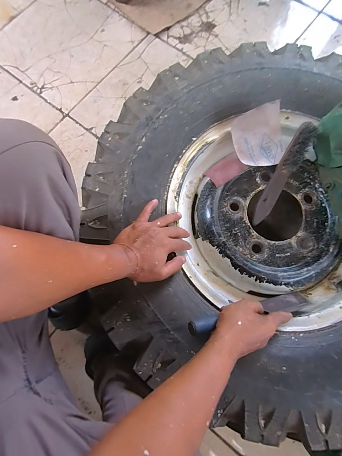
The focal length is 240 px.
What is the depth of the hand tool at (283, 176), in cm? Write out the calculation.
Edge pixels: (313, 123), (253, 225)
True size across the line of sight ≈ 23.9 cm
Apparent size = √((313 − 253)² + (225 − 123)²) = 118 px
Depth = focal length × true size ÷ apparent size = 240 × 23.9 ÷ 118 = 48.6 cm
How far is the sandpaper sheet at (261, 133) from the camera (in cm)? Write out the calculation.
Edge pixels: (266, 103), (266, 166)
True size across the line of sight ≈ 13.0 cm
Apparent size = 166 − 103 = 63 px
Depth = focal length × true size ÷ apparent size = 240 × 13.0 ÷ 63 = 49.5 cm
